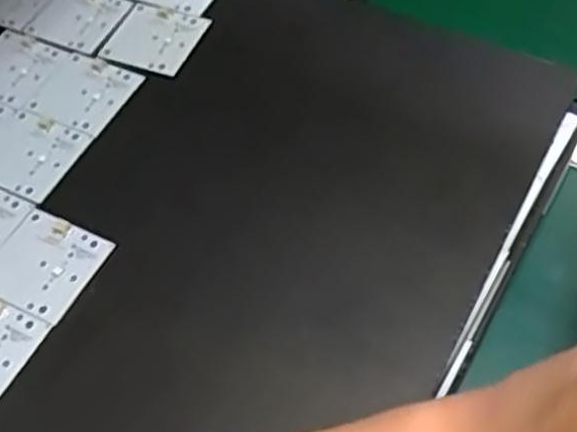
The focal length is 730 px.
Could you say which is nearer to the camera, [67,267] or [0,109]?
[67,267]

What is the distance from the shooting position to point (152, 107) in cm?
37.8

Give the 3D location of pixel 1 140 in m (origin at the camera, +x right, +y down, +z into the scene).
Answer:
(-0.141, -0.037, 0.369)

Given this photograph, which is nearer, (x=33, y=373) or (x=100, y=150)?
(x=33, y=373)

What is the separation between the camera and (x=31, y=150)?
1.188 feet

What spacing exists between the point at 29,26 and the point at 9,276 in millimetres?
156

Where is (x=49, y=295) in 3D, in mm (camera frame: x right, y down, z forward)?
(-102, 34, 320)

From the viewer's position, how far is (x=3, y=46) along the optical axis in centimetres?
40.4

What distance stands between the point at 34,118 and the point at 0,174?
36 mm

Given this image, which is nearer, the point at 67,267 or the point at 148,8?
the point at 67,267

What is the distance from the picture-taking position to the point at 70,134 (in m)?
0.369

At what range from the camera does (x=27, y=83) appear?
1.279 ft

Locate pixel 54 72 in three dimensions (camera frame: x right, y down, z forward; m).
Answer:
(-0.123, -0.076, 0.392)

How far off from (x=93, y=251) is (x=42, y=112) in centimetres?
9.3

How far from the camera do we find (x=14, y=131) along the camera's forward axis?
1.214ft

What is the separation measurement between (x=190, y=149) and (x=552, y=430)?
0.228 metres

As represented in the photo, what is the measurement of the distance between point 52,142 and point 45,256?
2.56 inches

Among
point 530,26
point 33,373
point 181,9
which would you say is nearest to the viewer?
point 33,373

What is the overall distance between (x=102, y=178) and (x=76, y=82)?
0.059 meters

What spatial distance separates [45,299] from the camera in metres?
0.319

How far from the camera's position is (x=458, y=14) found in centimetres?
68.7

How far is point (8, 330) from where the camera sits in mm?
314

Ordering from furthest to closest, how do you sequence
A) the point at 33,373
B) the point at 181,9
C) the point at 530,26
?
the point at 530,26, the point at 181,9, the point at 33,373
